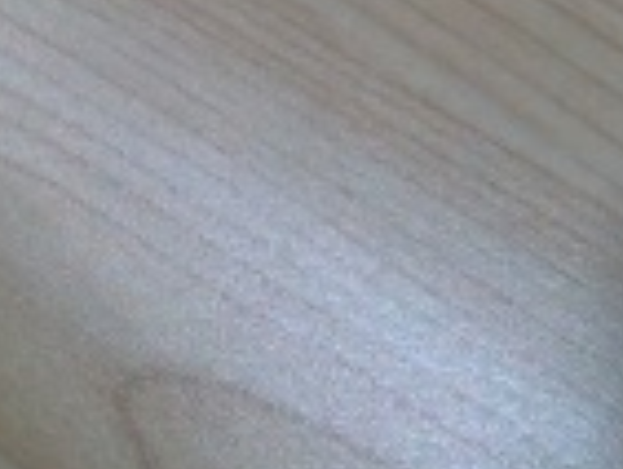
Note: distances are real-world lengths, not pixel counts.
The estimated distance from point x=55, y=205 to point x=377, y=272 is 36 mm.
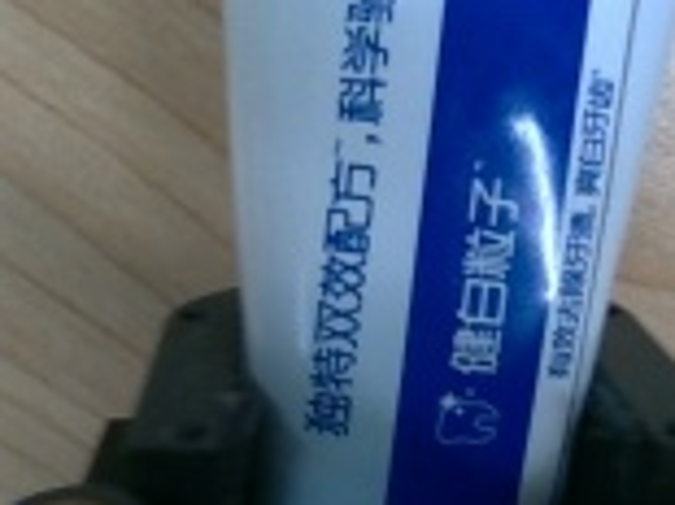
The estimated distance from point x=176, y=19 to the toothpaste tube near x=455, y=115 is 48 mm.
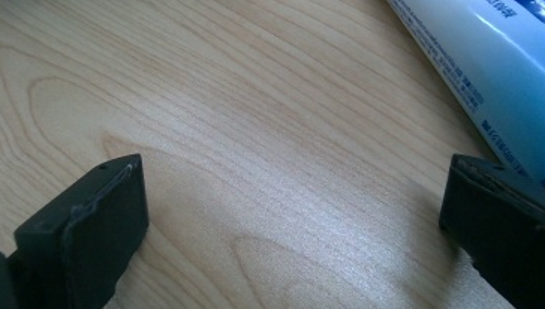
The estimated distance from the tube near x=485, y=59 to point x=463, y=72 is 8 mm.
